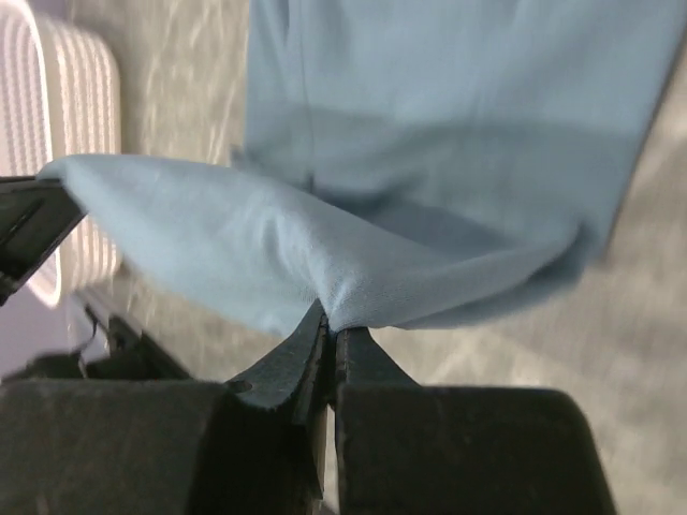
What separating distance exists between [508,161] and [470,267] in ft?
0.242

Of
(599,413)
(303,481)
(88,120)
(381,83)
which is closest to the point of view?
(303,481)

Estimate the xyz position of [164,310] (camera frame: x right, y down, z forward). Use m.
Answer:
(-0.234, 0.069, 0.525)

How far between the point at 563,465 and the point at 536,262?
0.205 meters

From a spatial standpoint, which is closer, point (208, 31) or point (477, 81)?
point (477, 81)

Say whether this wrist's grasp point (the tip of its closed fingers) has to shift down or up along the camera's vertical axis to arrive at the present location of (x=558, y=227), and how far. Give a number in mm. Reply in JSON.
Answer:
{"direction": "up", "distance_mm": 33}

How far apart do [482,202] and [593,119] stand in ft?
0.225

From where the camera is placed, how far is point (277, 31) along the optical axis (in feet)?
1.062

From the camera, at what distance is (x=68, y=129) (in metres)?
0.448

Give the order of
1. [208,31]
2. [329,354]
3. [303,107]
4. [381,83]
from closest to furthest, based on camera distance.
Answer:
[329,354]
[381,83]
[303,107]
[208,31]

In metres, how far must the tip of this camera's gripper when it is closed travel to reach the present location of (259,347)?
0.284

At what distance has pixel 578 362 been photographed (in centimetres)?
22.7

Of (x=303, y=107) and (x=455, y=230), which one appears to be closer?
(x=455, y=230)

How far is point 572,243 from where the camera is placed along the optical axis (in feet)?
0.711

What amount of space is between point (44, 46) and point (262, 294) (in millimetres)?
424

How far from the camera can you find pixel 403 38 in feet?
0.848

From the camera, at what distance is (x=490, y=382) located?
0.261 meters

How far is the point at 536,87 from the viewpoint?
217mm

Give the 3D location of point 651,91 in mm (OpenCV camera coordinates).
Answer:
(134, -74, 188)

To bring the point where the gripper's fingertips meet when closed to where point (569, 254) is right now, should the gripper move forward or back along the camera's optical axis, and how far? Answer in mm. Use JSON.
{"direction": "forward", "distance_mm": 69}

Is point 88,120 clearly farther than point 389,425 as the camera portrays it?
Yes

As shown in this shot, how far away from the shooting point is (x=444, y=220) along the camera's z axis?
0.859 ft

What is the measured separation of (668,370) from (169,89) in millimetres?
471

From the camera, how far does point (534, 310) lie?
0.776 ft

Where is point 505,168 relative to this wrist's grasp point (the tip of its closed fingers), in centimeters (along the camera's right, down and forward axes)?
(9.0, -6.6, 8.4)

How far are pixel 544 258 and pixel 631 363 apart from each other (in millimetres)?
67

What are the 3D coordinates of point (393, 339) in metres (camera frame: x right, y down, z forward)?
(0.029, 0.060, 0.303)
